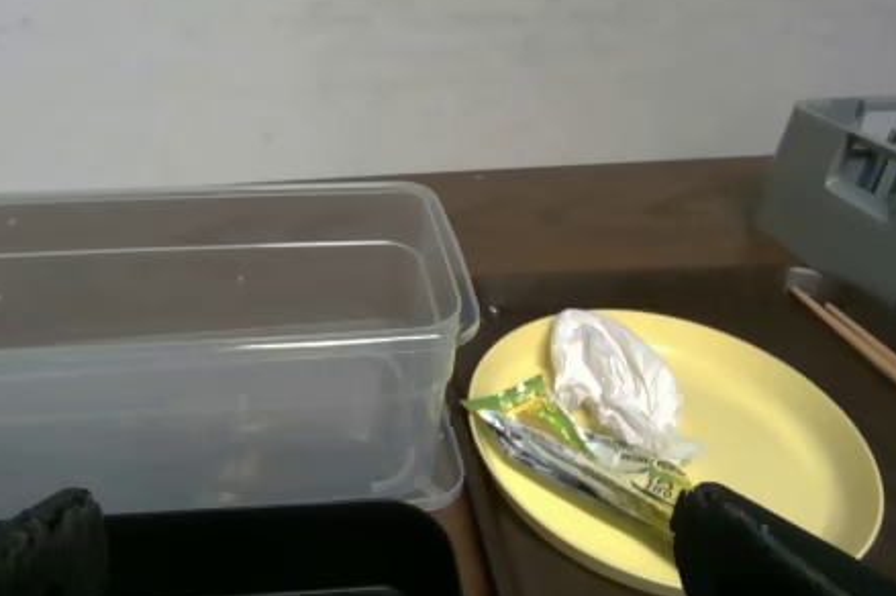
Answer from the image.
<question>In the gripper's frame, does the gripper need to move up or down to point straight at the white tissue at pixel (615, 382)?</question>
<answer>Down</answer>
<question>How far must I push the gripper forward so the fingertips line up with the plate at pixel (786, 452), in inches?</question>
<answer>About 7.3 in</answer>
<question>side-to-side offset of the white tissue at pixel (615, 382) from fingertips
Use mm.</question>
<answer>Right: 115 mm</answer>
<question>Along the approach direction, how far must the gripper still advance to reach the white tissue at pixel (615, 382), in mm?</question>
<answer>About 209 mm</answer>
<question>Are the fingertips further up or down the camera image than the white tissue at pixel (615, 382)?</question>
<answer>Down</answer>
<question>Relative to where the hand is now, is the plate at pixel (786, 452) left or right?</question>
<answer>Right</answer>
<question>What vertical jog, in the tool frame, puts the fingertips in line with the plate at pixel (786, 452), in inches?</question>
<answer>Down: 5.6 in</answer>
